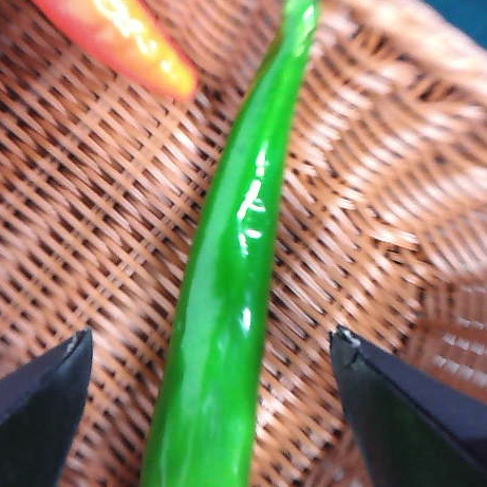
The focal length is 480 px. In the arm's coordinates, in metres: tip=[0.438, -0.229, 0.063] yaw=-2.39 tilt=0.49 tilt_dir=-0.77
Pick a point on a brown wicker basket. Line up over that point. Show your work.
Brown wicker basket: pixel (38, 192)
Spot straight below the gripper: (214, 341)
Gap right in the picture: about -0.065 m
Gap up in the picture: about 0.052 m
Picture right, in the arm's axes = (cos(yaw), sin(yaw)) = (cos(-2.39), sin(-2.39)) = (-0.731, -0.683)
Picture up, in the arm's axes = (-sin(yaw), cos(yaw)) = (0.683, -0.731)
Move = gap right * picture right + gap up * picture up = -0.065 * (-0.731, -0.683) + 0.052 * (0.683, -0.731) = (0.083, 0.006) m
New position = tip + move = (0.438, -0.229) + (0.083, 0.006) = (0.521, -0.223) m
Length of the move = sqrt(0.083^2 + 0.006^2) = 0.083 m
Lined up before moving (within 0.02 m)? 0.083 >= 0.02, so no
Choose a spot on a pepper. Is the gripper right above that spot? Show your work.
Pepper: pixel (202, 431)
Spot straight below the gripper: (214, 341)
Gap right in the picture: about -0.003 m
Gap up in the picture: about -0.026 m
Picture right, in the arm's axes = (cos(yaw), sin(yaw)) = (cos(-2.39), sin(-2.39)) = (-0.731, -0.683)
Picture up, in the arm's axes = (-sin(yaw), cos(yaw)) = (0.683, -0.731)
Move = gap right * picture right + gap up * picture up = -0.003 * (-0.731, -0.683) + (-0.026) * (0.683, -0.731) = (-0.016, 0.021) m
New position = tip + move = (0.438, -0.229) + (-0.016, 0.021) = (0.422, -0.208) m
Length of the move = sqrt((-0.016)^2 + 0.021^2) = 0.026 m
Lined up (within 0.02 m)? 0.026 >= 0.02, so no
